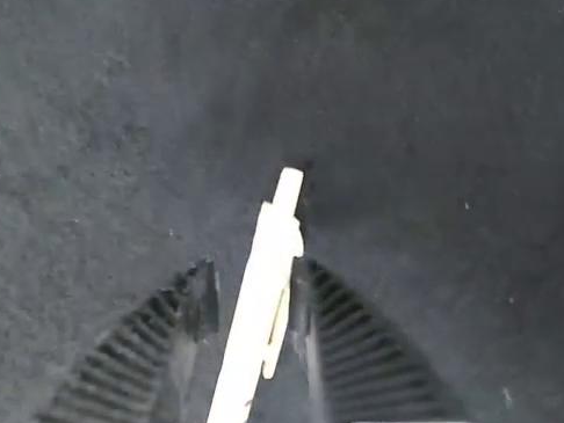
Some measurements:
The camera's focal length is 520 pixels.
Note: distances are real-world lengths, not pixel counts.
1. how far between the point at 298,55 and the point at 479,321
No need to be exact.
~9 centimeters
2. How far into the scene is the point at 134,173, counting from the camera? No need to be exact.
~17 centimeters
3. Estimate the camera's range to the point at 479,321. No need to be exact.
~16 centimeters
